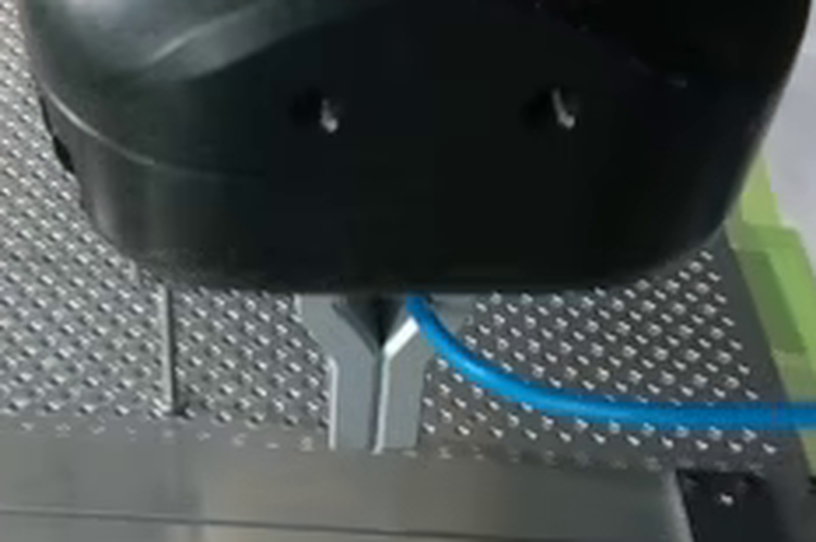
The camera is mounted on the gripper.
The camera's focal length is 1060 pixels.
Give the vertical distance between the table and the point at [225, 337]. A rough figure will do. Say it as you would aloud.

Zero centimetres

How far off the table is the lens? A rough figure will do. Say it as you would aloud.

Fifty centimetres

